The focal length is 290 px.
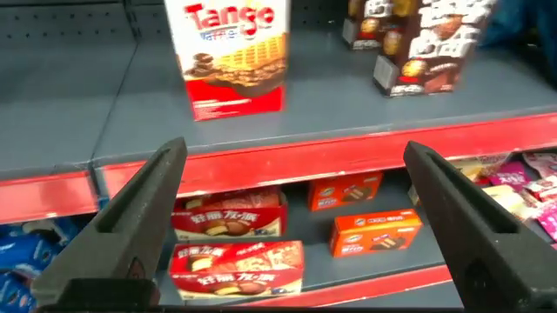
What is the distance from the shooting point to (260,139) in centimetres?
28.3

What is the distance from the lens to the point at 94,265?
0.218 ft

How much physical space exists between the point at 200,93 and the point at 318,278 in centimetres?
45.2

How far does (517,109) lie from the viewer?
310mm

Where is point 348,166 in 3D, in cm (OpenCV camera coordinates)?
(7.8, 0.9, 30.1)

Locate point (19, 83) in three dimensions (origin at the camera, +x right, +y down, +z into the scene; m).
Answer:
(-0.332, -0.098, 0.363)

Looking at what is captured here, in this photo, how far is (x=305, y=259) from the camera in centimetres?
60.1

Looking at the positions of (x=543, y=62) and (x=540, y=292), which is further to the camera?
(x=543, y=62)

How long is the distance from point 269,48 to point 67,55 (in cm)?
33.6

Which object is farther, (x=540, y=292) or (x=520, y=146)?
(x=520, y=146)

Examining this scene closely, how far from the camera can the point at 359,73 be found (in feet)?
1.246

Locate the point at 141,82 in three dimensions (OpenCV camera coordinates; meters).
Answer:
(-0.176, -0.100, 0.367)

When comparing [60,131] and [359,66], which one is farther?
[359,66]

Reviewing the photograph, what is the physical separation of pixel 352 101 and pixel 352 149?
7.0 centimetres

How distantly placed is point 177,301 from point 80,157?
0.383 metres

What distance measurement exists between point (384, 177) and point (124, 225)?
2.475 feet

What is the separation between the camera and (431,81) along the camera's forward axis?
32.3cm

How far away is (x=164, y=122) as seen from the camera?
30.7 centimetres

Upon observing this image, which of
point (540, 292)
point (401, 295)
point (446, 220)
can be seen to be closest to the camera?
point (540, 292)

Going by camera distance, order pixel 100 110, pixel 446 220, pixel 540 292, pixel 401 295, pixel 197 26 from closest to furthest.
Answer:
pixel 540 292 < pixel 446 220 < pixel 197 26 < pixel 100 110 < pixel 401 295

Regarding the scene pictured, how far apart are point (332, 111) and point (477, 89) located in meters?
0.189

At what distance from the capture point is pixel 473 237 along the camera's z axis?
0.079 metres

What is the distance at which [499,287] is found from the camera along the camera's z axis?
69 mm
